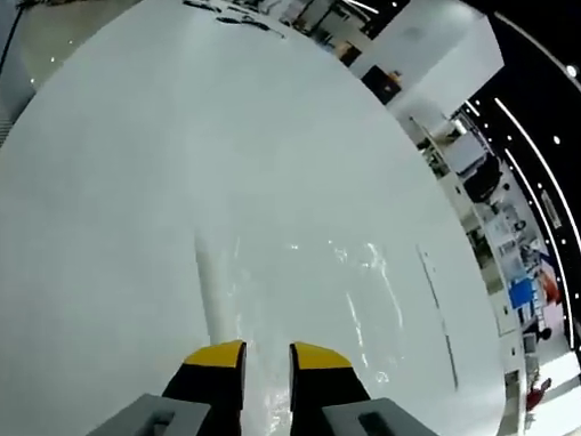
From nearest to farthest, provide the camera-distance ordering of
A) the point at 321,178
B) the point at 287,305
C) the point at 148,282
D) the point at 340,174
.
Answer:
1. the point at 148,282
2. the point at 287,305
3. the point at 321,178
4. the point at 340,174

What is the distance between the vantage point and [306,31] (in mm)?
4720

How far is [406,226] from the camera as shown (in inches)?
15.93

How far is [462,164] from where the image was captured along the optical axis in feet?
6.077

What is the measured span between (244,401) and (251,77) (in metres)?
0.465

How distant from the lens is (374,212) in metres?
0.353

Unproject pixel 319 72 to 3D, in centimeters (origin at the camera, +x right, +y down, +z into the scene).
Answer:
(10.8, -49.2, 70.8)

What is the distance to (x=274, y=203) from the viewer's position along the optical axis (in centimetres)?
23.7

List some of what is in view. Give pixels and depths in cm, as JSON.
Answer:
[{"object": "bags", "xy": [346, 288], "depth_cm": 23.2}]

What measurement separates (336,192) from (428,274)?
0.232m

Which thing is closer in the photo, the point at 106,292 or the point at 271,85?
the point at 106,292

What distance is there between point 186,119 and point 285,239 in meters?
0.168

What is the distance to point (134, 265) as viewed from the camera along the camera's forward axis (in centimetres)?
13.1

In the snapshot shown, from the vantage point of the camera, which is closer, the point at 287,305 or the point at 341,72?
the point at 287,305

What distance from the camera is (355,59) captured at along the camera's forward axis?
2.657 m

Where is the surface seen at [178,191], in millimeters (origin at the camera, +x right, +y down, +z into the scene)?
(-90, -23, 181)

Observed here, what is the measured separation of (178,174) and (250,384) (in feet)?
0.576

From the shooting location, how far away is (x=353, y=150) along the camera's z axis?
0.438 metres
